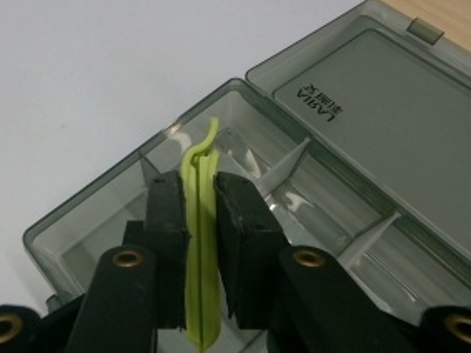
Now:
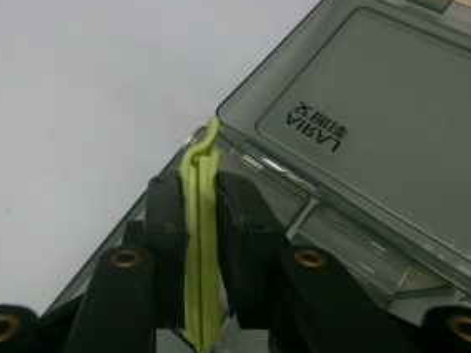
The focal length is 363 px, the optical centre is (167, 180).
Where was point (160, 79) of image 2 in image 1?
[203, 54]
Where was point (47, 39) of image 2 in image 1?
[118, 9]
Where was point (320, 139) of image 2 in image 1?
[320, 111]
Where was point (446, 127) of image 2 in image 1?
[419, 124]
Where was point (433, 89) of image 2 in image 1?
[415, 96]
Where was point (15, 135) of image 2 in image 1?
[80, 75]
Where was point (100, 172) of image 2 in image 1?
[143, 113]
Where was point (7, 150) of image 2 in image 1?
[71, 84]
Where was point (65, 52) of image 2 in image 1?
[131, 22]
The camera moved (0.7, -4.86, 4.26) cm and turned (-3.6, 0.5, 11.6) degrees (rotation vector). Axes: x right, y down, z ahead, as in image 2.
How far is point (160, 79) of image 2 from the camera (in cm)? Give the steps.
In image 1: (203, 54)
Lens distortion: small
Without the rotation = (203, 54) rotated by (3.6, -0.5, -11.6) degrees = (172, 24)
Shift in y = 24 - 79 = -55 px
Pixels from centre = 24 - 180 = -156 px
Depth = (focal length * move down - pixels from centre * move ahead) / shift = (363 * (-4.86) - (-156) * 4.26) / (-55) = (-1764.18 - (-664.56)) / (-55) = -1099.62 / (-55) = 20.0 cm
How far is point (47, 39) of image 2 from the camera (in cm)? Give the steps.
In image 1: (118, 9)
Lens distortion: small
Without the rotation = (118, 9) rotated by (3.6, -0.5, -11.6) degrees = (76, -6)
Shift in y = -6 - 39 = -45 px
Pixels from centre = -6 - 180 = -186 px
Depth = (focal length * move down - pixels from centre * move ahead) / shift = (363 * (-4.86) - (-186) * 4.26) / (-45) = (-1764.18 - (-792.36)) / (-45) = -971.82 / (-45) = 21.6 cm
